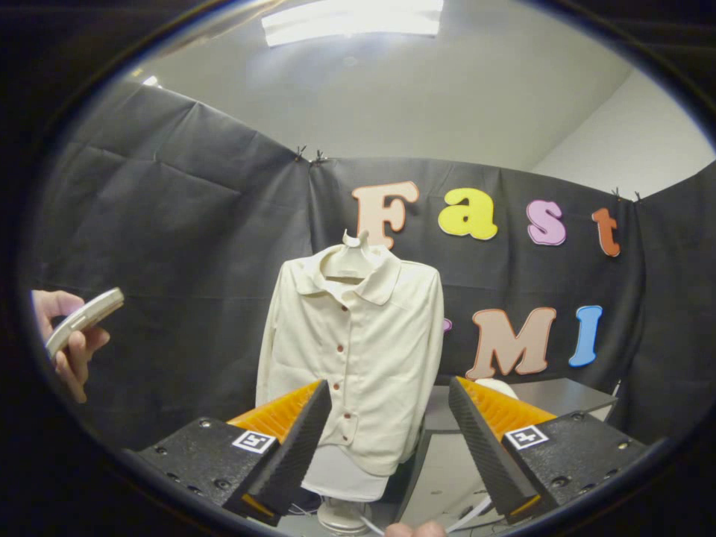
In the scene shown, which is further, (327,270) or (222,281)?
(222,281)

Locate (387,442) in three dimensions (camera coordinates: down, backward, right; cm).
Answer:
(42.4, -39.0, 4.4)

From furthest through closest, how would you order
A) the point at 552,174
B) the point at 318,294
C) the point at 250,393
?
the point at 552,174, the point at 250,393, the point at 318,294

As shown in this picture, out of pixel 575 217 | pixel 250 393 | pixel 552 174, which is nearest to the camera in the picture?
pixel 250 393

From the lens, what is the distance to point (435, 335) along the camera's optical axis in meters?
0.488

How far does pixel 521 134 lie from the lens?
1469mm

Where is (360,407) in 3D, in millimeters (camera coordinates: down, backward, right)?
(337, -441, -6)

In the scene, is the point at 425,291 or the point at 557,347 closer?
the point at 425,291

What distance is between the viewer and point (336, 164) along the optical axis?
1025 mm

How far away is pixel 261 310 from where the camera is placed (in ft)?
2.429

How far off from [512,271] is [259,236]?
2.974ft

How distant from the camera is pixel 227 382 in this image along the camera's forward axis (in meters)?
0.584

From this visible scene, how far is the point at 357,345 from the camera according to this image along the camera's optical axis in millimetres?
491

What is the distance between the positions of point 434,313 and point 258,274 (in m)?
0.565

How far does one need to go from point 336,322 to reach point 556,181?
1.142 meters

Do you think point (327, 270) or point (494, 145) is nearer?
point (327, 270)

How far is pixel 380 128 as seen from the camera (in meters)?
1.798

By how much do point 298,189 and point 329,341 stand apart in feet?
2.462

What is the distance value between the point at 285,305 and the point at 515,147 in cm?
236.4

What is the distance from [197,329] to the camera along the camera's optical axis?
1.846ft

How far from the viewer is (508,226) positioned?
0.793 meters

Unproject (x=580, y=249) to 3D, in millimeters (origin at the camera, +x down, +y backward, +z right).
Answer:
(-107, -694, 906)

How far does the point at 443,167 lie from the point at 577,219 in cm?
66.0
